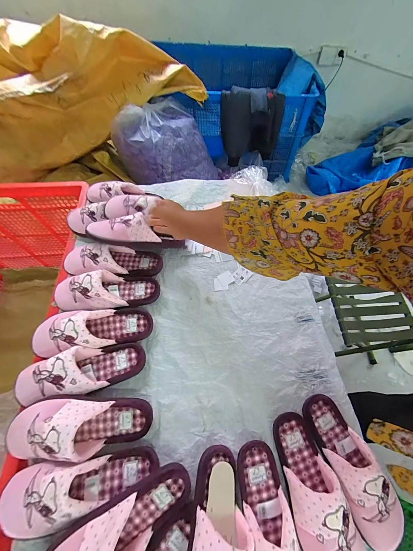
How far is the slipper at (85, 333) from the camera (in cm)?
50.8
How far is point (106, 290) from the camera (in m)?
0.522
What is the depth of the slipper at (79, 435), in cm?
42.1
